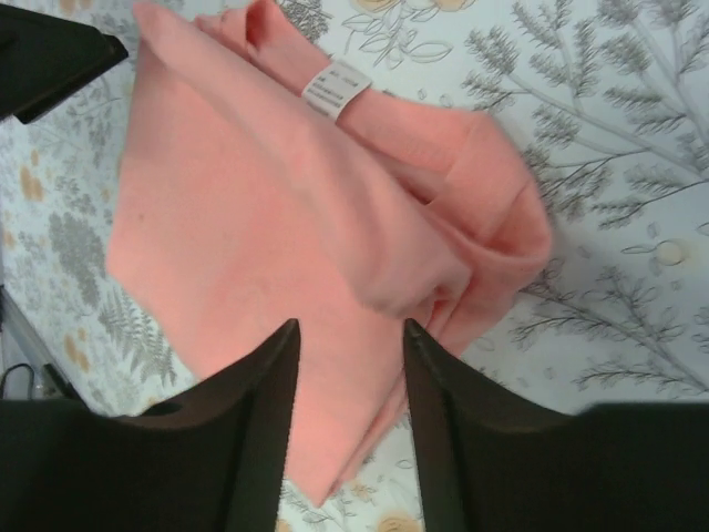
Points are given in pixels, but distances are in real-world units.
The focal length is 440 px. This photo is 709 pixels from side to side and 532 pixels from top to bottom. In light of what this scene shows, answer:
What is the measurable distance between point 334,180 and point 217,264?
0.123 meters

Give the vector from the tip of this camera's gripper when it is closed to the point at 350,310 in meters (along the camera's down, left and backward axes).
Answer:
(0.002, 0.001, -0.082)

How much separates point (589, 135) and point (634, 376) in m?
0.093

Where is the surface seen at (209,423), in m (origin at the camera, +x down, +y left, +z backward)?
(0.022, 0.021, -0.062)

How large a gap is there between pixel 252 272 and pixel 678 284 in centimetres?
20.7

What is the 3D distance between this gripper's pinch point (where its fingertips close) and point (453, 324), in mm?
65

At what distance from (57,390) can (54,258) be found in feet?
0.666

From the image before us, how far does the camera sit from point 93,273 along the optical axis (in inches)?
18.42

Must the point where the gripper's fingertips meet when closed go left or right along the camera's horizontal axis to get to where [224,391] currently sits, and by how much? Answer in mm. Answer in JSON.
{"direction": "left", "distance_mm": 24}

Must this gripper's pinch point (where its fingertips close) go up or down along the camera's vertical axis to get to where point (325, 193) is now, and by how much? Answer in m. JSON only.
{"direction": "up", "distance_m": 0.051}

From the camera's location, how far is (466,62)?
0.603 ft

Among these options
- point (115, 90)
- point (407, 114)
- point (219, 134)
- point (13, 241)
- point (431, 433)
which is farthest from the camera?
point (13, 241)

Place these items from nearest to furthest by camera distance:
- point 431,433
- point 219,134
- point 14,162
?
point 431,433 < point 219,134 < point 14,162

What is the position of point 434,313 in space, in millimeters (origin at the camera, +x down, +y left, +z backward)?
(19, -35, -192)

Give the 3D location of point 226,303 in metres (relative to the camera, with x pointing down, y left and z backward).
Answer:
(0.020, 0.082, -0.277)

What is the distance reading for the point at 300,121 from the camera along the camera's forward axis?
0.188 metres

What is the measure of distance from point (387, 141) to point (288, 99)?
0.162 ft

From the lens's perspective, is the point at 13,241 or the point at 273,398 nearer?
the point at 273,398

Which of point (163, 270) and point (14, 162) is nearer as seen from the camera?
point (163, 270)

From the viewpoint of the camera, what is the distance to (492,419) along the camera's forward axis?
6.6 cm

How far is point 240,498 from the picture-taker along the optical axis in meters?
0.072

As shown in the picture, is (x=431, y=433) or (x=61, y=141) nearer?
(x=431, y=433)

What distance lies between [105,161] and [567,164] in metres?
0.401

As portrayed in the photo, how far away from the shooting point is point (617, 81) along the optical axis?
153mm

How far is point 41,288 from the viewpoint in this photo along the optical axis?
59.0 cm

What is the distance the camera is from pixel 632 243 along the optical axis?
0.159 m

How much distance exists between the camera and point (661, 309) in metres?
0.156
